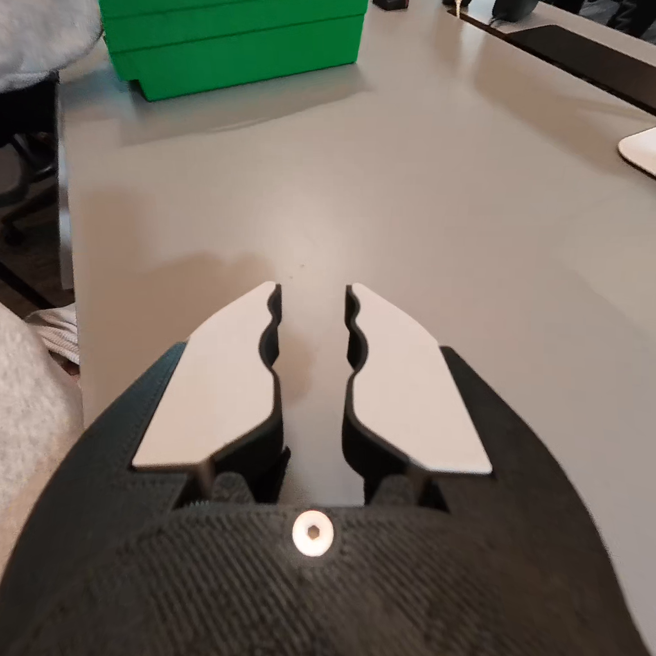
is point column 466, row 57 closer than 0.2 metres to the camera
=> no
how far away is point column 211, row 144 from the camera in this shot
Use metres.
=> 0.309 metres
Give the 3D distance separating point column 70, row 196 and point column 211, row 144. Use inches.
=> 5.3 inches
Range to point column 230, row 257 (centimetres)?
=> 23.9 centimetres
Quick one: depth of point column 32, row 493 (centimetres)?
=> 19.2 centimetres
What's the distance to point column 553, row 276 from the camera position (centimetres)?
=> 23.9 centimetres
